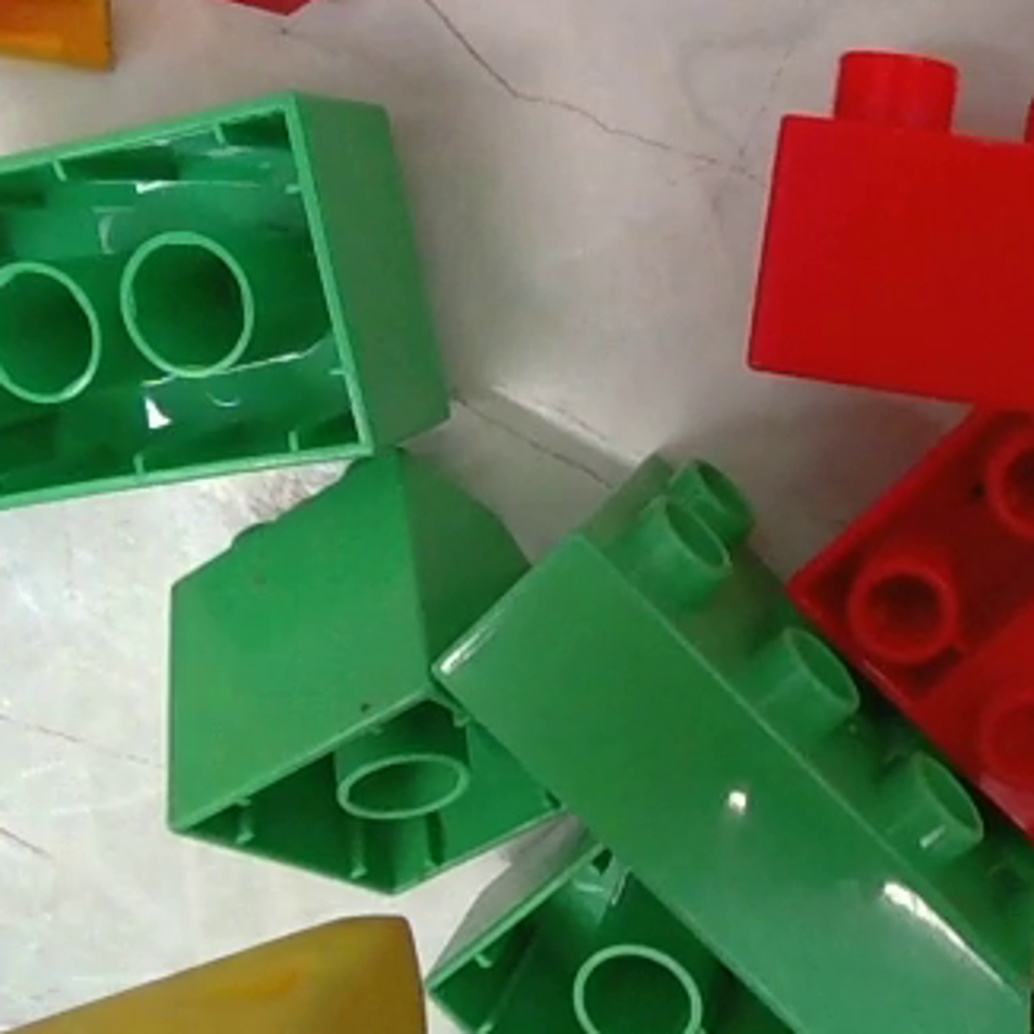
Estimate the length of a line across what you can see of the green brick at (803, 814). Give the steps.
Real span ≈ 2.6 cm
Opposite edges: (691, 927), (900, 718)
Span in pixels = √((900 - 691)² + (927 - 718)²) = 296 px
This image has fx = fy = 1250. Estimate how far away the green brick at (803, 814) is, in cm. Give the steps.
Depth = focal length × real span / span in pixels = 1250 × 2.6 / 296 = 11.0 cm
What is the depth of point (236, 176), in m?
0.12
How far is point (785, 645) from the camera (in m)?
0.11
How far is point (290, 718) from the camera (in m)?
0.11
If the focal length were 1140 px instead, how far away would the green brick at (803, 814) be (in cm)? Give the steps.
Depth = focal length × real span / span in pixels = 1140 × 2.6 / 296 = 10.0 cm
